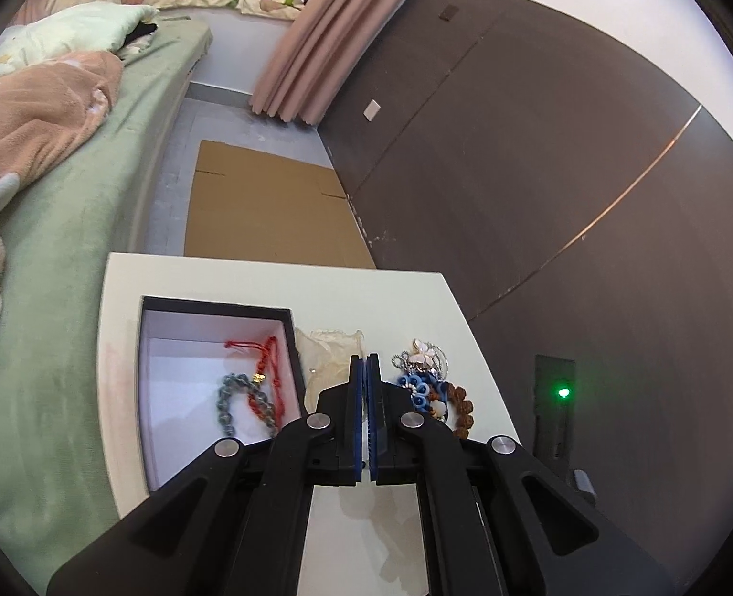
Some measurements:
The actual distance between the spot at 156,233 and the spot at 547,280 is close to 42.2 inches.
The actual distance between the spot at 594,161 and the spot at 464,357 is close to 24.3 inches.
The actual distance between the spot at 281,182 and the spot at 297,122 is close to 29.1 inches.
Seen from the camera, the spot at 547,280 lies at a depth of 25.0 inches.
